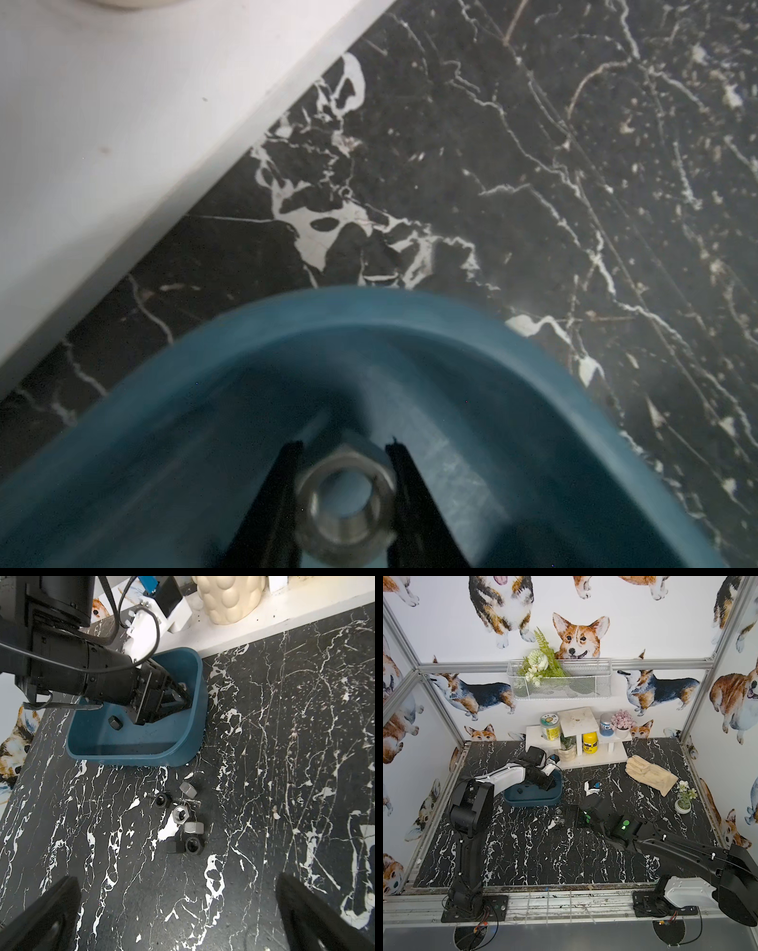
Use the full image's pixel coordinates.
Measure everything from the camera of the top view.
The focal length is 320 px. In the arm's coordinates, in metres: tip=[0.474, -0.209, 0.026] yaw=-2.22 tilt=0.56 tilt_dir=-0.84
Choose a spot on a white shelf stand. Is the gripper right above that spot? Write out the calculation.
White shelf stand: pixel (48, 173)
Where the gripper would land: (347, 458)
Offset right in the image ≈ -0.087 m
Offset up in the image ≈ 0.078 m
Image right, in the arm's axes = (cos(yaw), sin(yaw)) = (cos(-2.22), sin(-2.22)) = (-0.605, -0.797)
Image up, in the arm's axes = (-sin(yaw), cos(yaw)) = (0.797, -0.605)
Move = offset right · image right + offset up · image up = -0.087 · (-0.605, -0.797) + 0.078 · (0.797, -0.605) = (0.115, 0.022) m
Goal = tip + move = (0.474, -0.209) + (0.115, 0.022) = (0.589, -0.187) m
Length of the move = √(0.115² + 0.022²) = 0.117 m
Lined up (within 0.02 m)? 0.117 ≥ 0.02, so no
